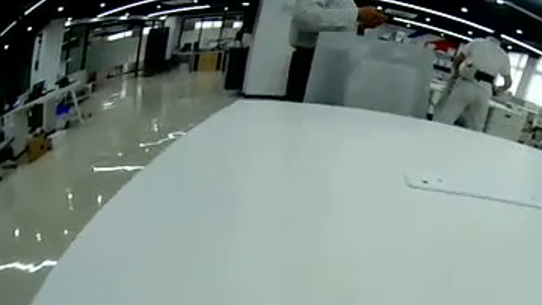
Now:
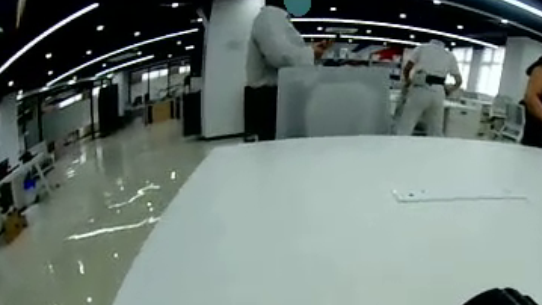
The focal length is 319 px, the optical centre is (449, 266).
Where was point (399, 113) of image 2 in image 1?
[442, 104]
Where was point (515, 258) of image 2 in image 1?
[529, 279]
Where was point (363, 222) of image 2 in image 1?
[361, 202]
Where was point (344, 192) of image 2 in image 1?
[353, 166]
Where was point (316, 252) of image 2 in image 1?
[294, 226]
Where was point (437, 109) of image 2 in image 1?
[480, 106]
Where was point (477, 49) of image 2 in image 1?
[533, 57]
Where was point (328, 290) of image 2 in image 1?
[290, 274]
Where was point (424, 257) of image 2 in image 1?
[420, 256]
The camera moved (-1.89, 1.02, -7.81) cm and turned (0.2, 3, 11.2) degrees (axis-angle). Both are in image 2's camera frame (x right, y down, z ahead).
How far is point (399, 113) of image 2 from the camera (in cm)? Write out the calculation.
Match in image 1: (442, 104)
Lens distortion: too large to triangulate
Depth ~ 265.4 cm
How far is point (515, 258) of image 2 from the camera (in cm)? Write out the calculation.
Match in image 1: (529, 279)
Lens distortion: small
Corrected for the turn = (529, 279) rotated by (-0.2, -3, -11.2) degrees = (513, 266)
Parallax in y = 266 - 258 = 8 px, too small to triangulate
Depth ~ 45.9 cm
